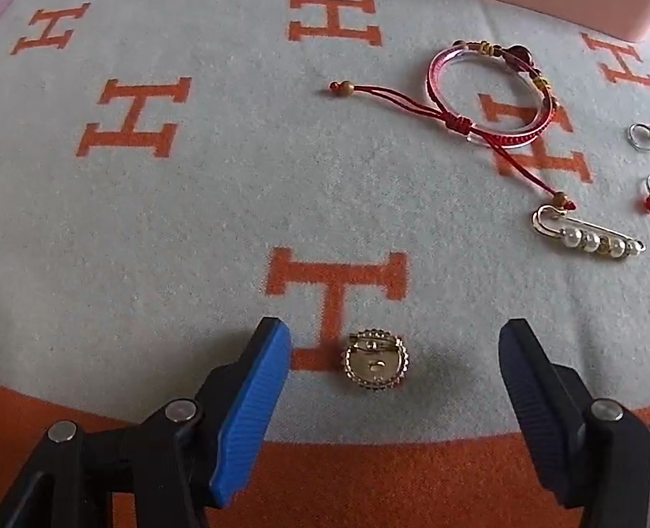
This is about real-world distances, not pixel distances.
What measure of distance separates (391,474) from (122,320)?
98 mm

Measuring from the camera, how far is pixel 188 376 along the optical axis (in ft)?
0.427

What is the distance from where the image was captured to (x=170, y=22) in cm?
19.4

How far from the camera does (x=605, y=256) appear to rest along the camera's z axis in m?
0.146

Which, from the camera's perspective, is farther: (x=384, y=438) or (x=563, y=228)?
(x=563, y=228)

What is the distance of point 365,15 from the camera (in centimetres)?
19.7

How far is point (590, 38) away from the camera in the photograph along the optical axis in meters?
0.202

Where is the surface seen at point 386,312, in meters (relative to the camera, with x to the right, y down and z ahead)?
(0.019, 0.016, 0.139)

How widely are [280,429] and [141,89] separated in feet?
0.504

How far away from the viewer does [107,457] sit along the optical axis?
7.3 centimetres

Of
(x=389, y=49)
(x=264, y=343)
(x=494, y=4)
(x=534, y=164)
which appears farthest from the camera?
(x=494, y=4)

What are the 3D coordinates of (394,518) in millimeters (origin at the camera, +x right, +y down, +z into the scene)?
(17, 77, 114)

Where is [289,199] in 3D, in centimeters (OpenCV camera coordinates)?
(-1.3, -2.3, 15.4)

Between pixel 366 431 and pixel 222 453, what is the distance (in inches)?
2.42

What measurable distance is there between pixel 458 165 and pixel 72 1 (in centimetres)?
25.8

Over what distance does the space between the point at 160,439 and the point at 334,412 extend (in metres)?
0.064

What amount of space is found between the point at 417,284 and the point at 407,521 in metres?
0.078

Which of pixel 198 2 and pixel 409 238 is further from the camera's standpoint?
pixel 198 2

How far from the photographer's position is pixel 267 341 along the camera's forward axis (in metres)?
0.107

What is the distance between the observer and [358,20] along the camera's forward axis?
19.5 cm

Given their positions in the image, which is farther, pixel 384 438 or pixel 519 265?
pixel 519 265

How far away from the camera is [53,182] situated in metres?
0.156

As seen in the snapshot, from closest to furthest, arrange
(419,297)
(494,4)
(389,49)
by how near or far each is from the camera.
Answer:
(419,297) → (389,49) → (494,4)
